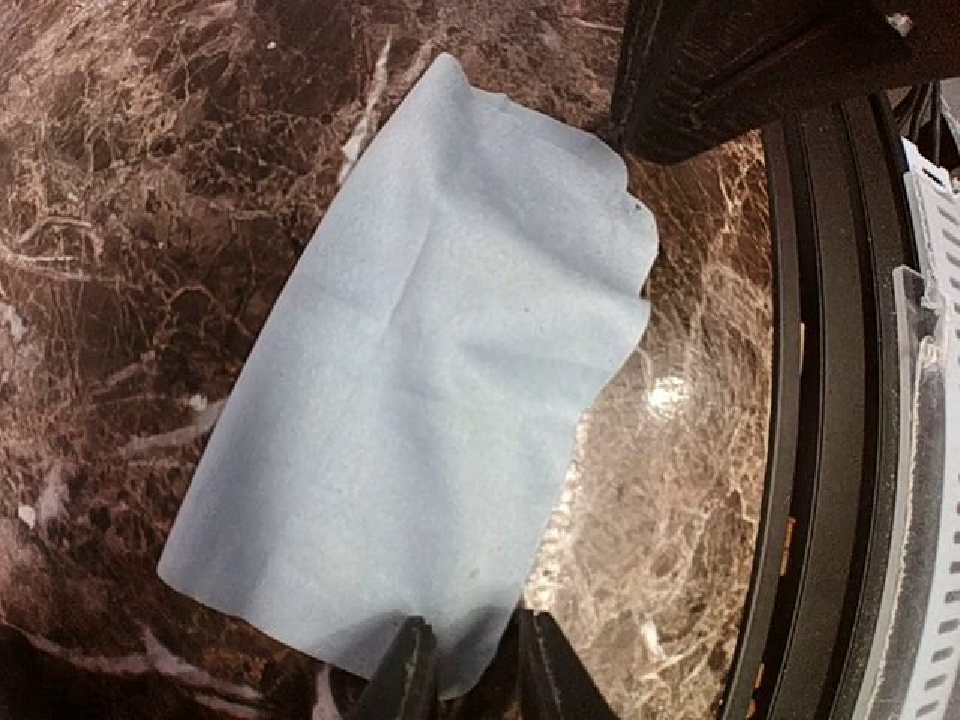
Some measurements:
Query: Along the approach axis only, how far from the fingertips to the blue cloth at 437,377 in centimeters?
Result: 3.0 centimeters
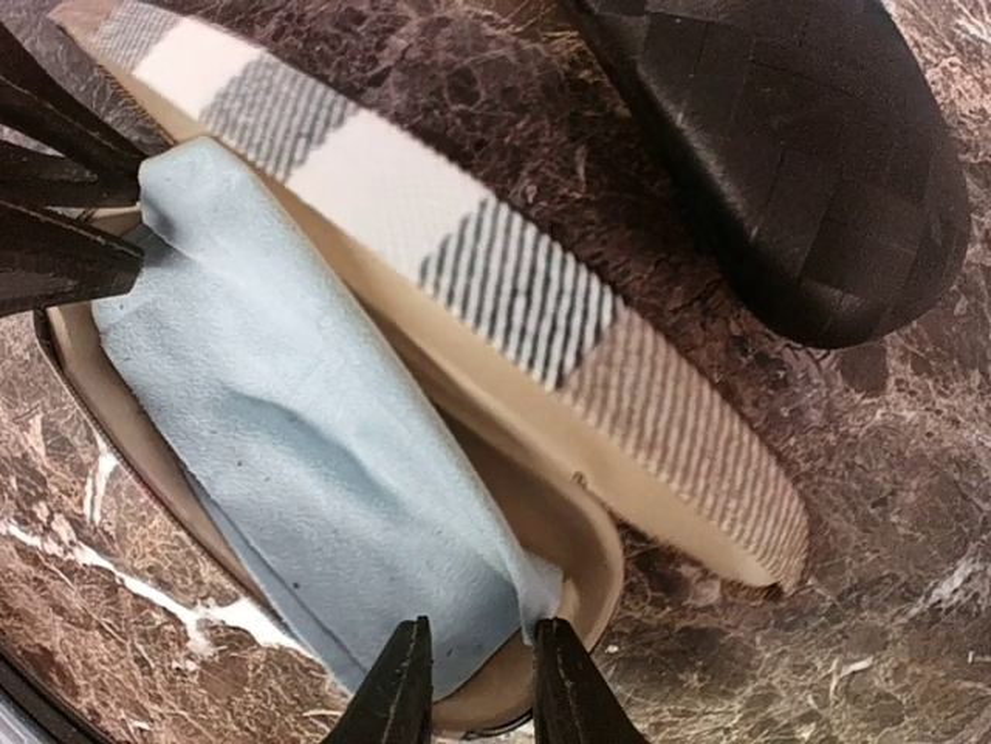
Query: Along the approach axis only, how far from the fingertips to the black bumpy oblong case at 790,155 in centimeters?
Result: 2.0 centimeters
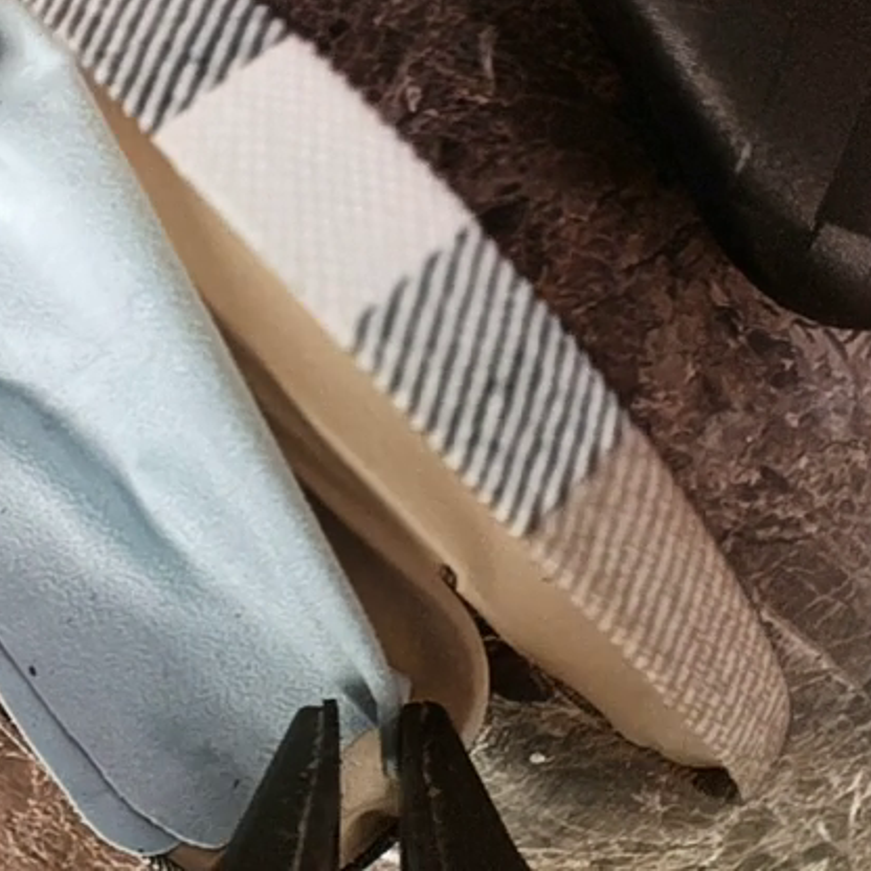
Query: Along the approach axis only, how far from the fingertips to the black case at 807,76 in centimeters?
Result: 0.9 centimeters
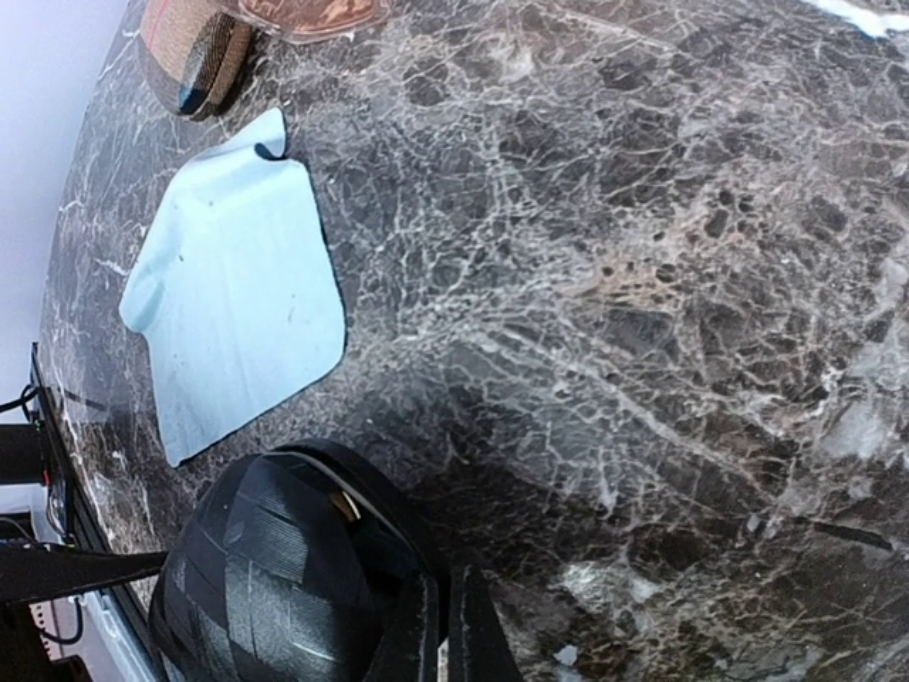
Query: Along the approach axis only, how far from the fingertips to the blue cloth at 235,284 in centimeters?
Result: 10.0 centimeters
